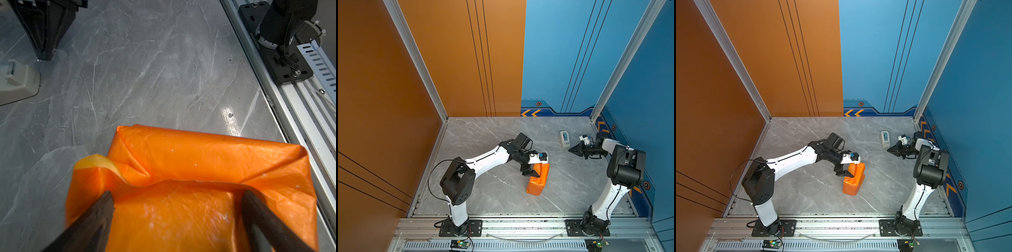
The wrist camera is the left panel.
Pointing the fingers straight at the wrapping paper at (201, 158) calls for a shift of 0.6 inches right and 0.4 inches up.
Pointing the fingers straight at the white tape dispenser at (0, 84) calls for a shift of 11.5 inches left and 0.5 inches up.
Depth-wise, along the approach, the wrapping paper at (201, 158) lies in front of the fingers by 0.9 inches.
